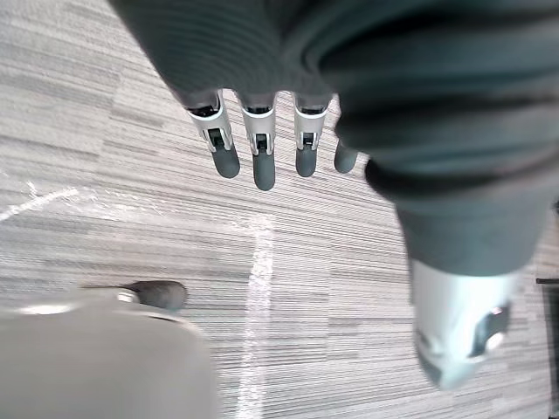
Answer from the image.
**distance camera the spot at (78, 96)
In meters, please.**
0.489 m

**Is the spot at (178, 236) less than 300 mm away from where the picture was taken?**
no

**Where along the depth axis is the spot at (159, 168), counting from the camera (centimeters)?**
53.0 cm

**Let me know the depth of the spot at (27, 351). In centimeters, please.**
14.3 cm

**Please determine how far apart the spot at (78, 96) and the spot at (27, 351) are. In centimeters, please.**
52.1 cm

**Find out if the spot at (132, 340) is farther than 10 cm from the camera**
yes

